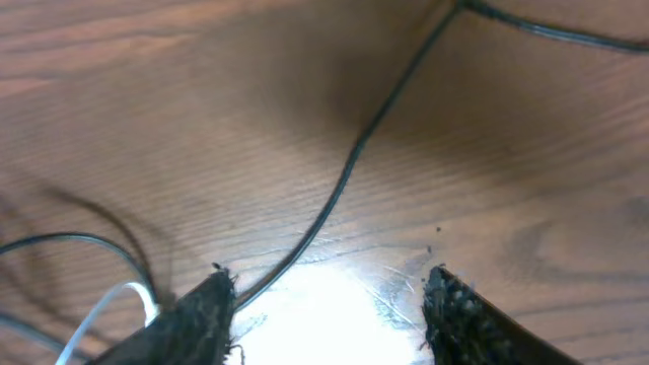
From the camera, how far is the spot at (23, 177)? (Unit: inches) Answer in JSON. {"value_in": 8.9}
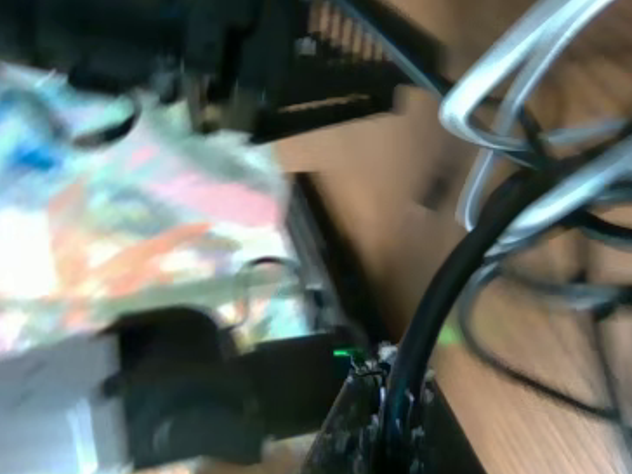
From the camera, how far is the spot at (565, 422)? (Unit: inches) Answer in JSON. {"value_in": 9.0}
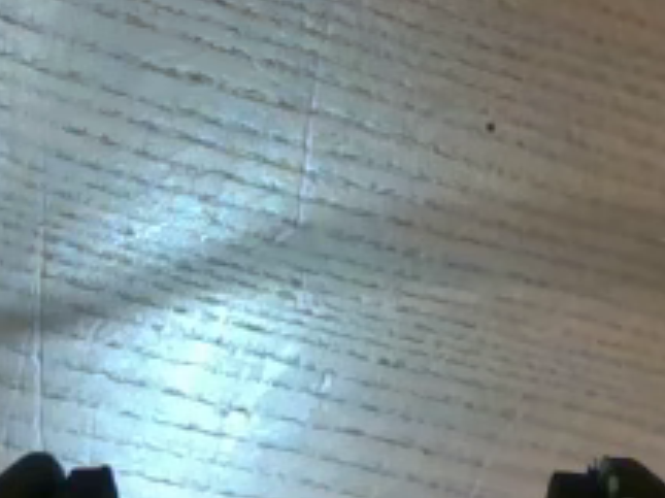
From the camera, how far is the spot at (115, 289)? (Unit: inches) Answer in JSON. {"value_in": 6.6}
